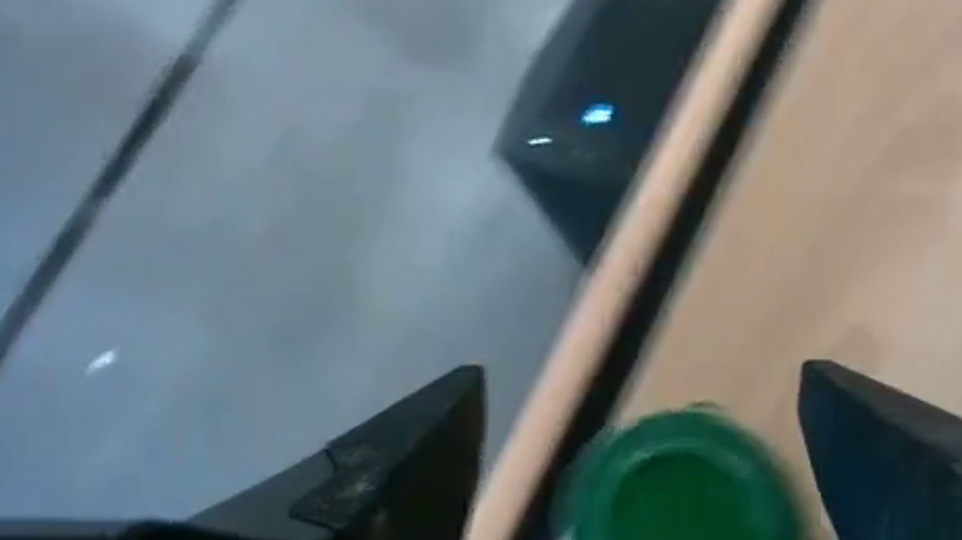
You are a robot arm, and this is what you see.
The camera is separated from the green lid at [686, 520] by 121 mm.
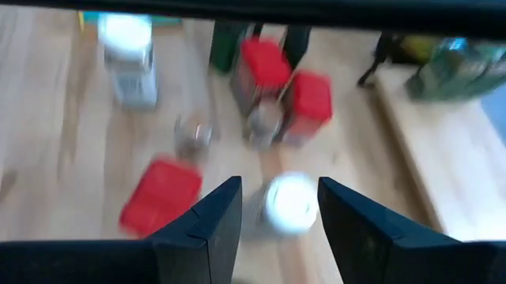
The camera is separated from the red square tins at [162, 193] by 207 mm.
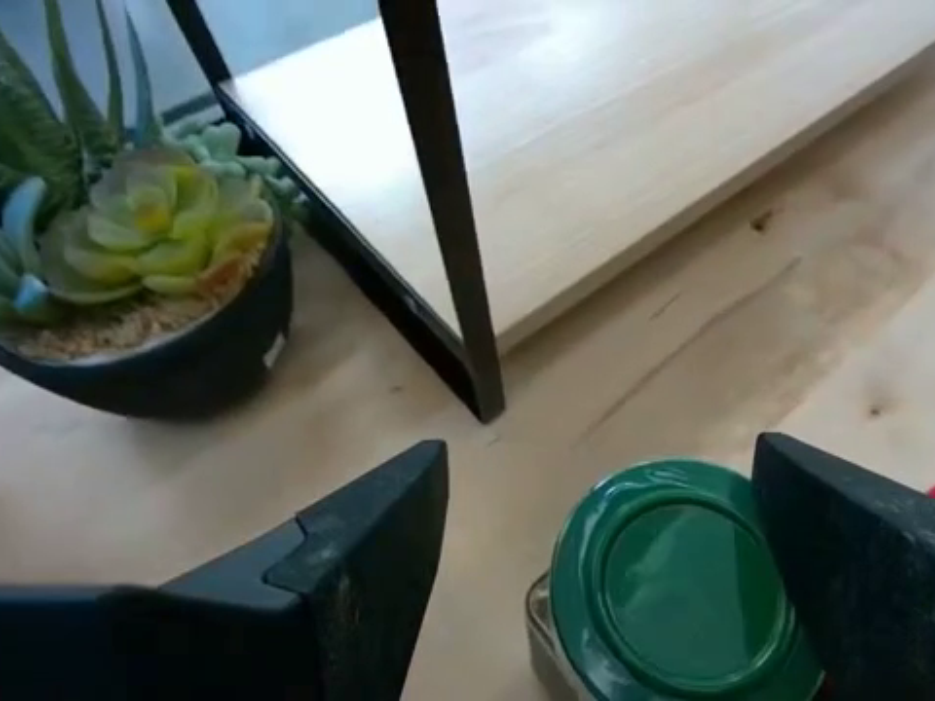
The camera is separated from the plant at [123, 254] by 181 mm.
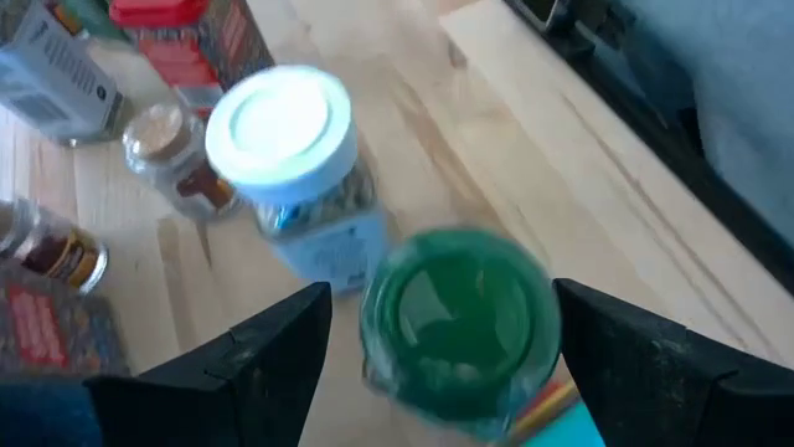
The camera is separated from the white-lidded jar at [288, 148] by 116 mm.
